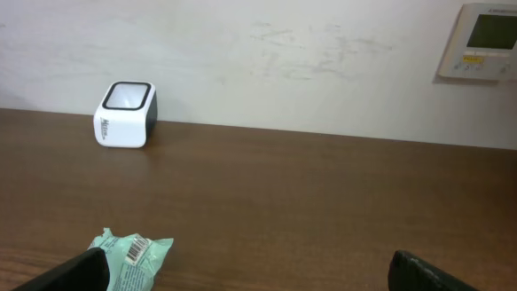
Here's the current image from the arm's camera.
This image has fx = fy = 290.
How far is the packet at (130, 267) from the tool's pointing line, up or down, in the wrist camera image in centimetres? down: 12.0 cm
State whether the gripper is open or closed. It is open.
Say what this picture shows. It shows a robot gripper's view of a brown wooden surface with a white boxy object and a crumpled light green packet on it, in front of a pale wall with a control panel.
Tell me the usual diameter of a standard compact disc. 12 centimetres
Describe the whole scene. A dark brown wooden surface sits against a pale, scuffed wall. A small white device with rounded edges and a dark side stands near the wall on the left, and a crumpled light green packet with a barcode lies at the lower left. A white control panel with a dark screen is mounted on the wall at the upper right, and dark gripper fingers show at the bottom of the view.
